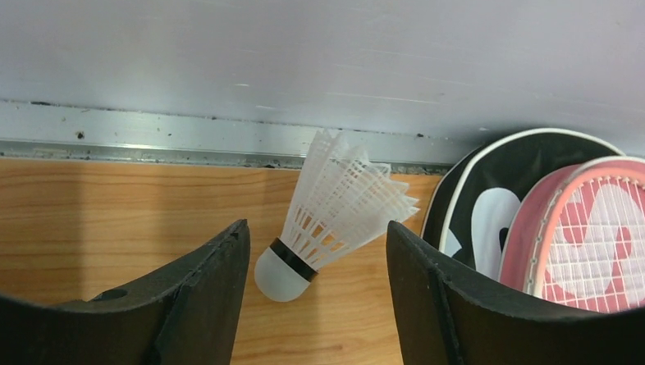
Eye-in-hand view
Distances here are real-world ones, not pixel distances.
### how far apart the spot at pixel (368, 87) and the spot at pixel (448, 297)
It comes to 12.7 cm.

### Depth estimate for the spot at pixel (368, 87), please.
Around 18.2 cm.

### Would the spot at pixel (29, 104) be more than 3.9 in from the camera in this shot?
Yep.

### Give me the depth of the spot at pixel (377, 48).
Somewhere near 15.2 cm.

